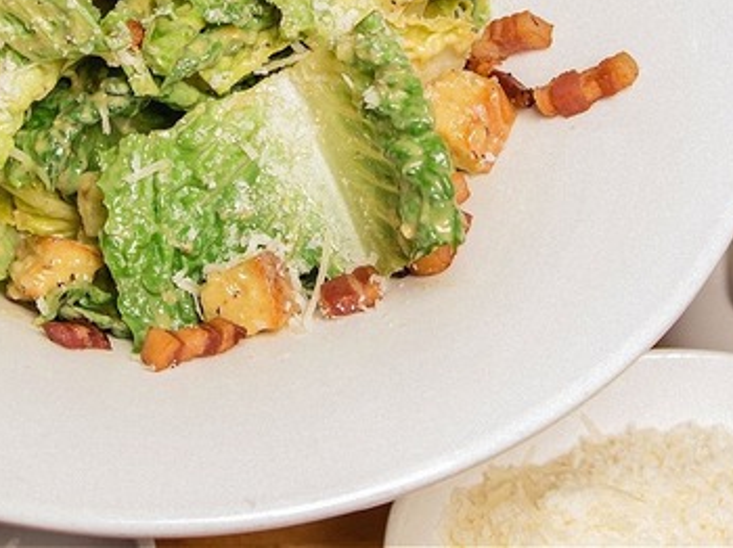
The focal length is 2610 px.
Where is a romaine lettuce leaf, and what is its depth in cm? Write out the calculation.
Location: (279, 178)
Edge pixels: (103, 249), (430, 120)
Size in pixels = √((430 − 103)² + (249 − 120)²) = 352 px
Physical size ≈ 9.9 cm
Depth = focal length × physical size ÷ size in pixels = 2610 × 9.9 ÷ 352 = 73.4 cm
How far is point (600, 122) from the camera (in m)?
0.740
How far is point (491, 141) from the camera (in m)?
0.747
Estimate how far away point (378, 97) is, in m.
0.714
